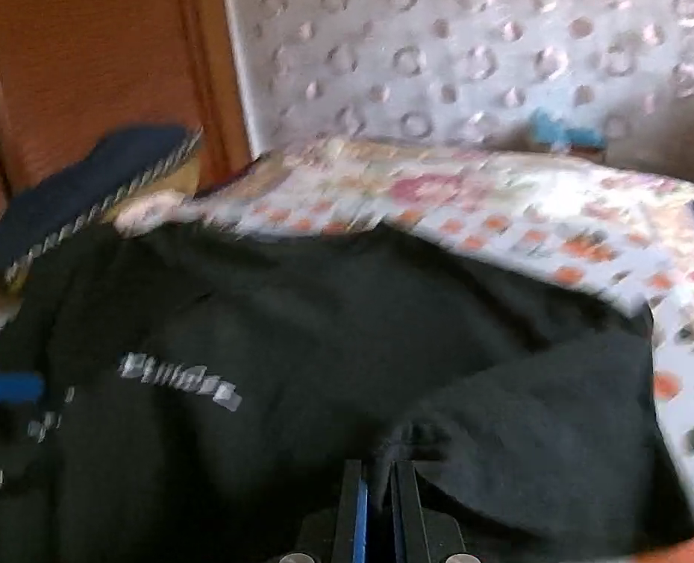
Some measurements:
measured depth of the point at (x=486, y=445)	156mm.
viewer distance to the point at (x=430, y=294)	284mm.
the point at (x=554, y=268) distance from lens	312mm.
